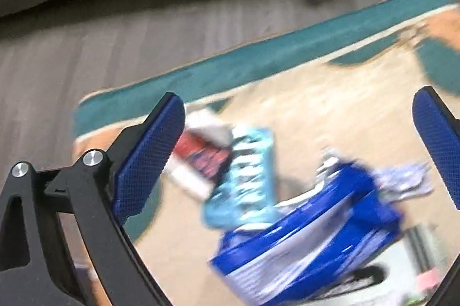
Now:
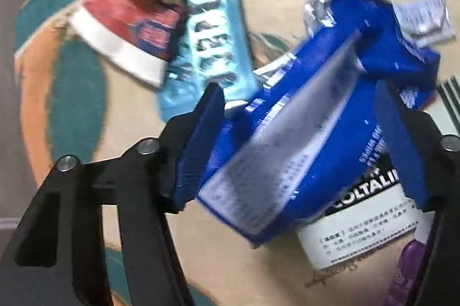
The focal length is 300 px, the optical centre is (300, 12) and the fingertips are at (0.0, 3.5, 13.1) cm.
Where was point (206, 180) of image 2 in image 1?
[231, 270]
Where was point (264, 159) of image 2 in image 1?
[273, 263]
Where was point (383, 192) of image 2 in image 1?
[351, 293]
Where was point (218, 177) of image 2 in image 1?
[240, 269]
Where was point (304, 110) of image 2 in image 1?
[304, 238]
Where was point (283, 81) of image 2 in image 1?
[294, 217]
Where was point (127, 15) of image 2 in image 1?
[184, 147]
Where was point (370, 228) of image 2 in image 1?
out of view
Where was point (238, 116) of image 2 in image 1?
[259, 235]
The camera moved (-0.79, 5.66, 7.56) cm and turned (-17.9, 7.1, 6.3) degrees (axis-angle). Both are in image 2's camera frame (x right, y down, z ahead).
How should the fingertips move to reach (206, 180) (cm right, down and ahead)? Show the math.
Same point in image 1: (231, 270)
Lens distortion: too large to triangulate
Depth ≈ 11.6 cm
Right of the camera ≈ -4.3 cm
Down from the camera ≈ 7.7 cm
Offset = (right, down, depth) − fingertips = (-4.3, 7.7, 11.6) − (0.0, 3.5, 13.1) = (-4.3, 4.2, -1.5) cm
Between the fingers? no
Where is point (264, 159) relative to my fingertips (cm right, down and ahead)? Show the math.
Same point in image 1: (273, 263)
Lens distortion: too large to triangulate
Depth ≈ 12.4 cm
Right of the camera ≈ -1.6 cm
Down from the camera ≈ 6.7 cm
Offset = (right, down, depth) − fingertips = (-1.6, 6.7, 12.4) − (0.0, 3.5, 13.1) = (-1.6, 3.2, -0.7) cm
Between the fingers? no
